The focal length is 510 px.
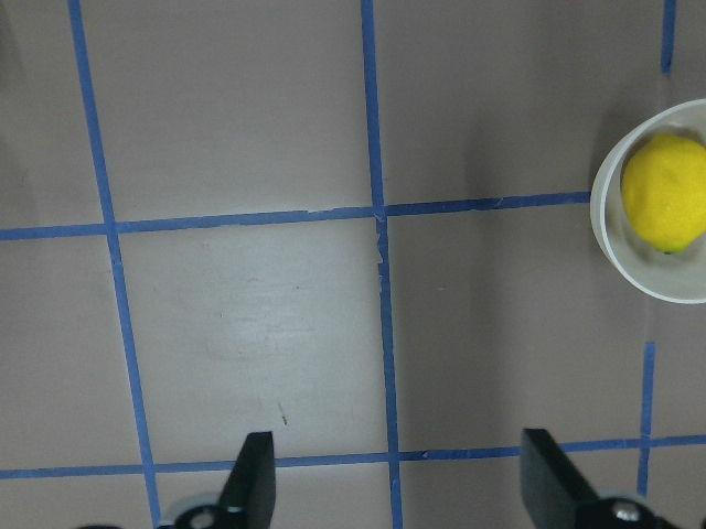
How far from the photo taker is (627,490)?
1.639 feet

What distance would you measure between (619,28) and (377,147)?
8.55 inches

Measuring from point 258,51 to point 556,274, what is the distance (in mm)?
321

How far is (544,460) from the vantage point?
0.421ft

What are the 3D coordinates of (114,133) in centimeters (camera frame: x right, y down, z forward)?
(-20.7, -11.4, 43.7)

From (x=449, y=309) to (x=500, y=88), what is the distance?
0.194 m

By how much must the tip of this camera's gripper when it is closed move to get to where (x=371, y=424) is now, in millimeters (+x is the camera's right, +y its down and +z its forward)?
(2, 94, 329)

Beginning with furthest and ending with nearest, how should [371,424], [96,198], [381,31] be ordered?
[371,424]
[96,198]
[381,31]

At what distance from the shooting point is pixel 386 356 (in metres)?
0.475

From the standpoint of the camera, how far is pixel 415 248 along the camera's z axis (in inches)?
17.84

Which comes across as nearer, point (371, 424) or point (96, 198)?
point (96, 198)

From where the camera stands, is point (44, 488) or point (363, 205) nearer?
point (363, 205)

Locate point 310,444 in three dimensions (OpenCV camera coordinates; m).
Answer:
(-0.044, 0.172, 0.495)

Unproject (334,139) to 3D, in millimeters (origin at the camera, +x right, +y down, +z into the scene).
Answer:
(-18, -108, 435)

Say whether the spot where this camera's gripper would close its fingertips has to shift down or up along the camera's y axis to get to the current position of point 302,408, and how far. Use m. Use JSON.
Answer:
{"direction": "down", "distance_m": 0.078}

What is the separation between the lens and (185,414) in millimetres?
490

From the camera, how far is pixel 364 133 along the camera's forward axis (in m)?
0.434

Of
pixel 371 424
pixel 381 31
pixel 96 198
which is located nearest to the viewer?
pixel 381 31

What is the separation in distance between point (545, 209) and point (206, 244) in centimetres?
29.9

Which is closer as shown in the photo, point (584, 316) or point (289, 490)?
point (584, 316)

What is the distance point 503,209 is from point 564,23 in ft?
0.513

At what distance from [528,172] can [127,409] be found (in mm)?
430

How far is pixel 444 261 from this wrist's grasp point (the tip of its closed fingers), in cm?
30.9

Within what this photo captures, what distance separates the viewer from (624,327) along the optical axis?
1.531 feet

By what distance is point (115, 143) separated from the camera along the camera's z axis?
0.439 metres

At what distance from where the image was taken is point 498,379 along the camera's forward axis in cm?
47.8

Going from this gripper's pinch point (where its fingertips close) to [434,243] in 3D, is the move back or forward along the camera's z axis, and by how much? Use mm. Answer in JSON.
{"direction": "forward", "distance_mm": 292}
